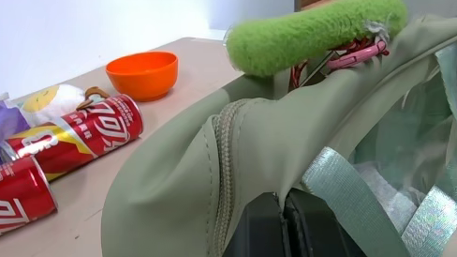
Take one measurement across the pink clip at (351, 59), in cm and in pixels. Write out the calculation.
Physical size ≈ 2.4 cm
Edge pixels: (330, 67), (386, 46)
Apparent size = sqrt((386 - 330)^2 + (67 - 46)^2) = 60 px
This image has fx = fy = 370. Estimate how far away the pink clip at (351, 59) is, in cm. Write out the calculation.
Distance = focal length * physical size / apparent size = 370 * 2.4 / 60 = 14.8 cm
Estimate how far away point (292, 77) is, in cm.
15.3
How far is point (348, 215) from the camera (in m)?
0.123
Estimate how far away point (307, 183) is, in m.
0.116
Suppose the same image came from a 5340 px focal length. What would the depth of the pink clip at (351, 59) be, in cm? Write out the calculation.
Distance = focal length * physical size / apparent size = 5340 * 2.4 / 60 = 213.6 cm
